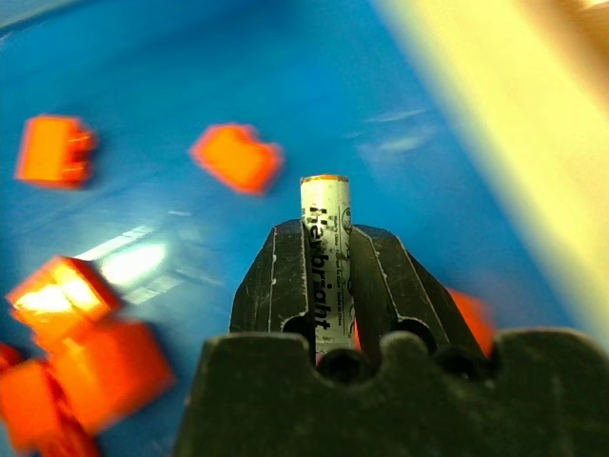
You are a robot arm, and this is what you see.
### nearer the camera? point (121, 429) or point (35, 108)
point (121, 429)

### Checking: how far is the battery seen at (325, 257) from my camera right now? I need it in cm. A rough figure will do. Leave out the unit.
10

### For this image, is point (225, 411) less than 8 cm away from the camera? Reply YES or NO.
YES.

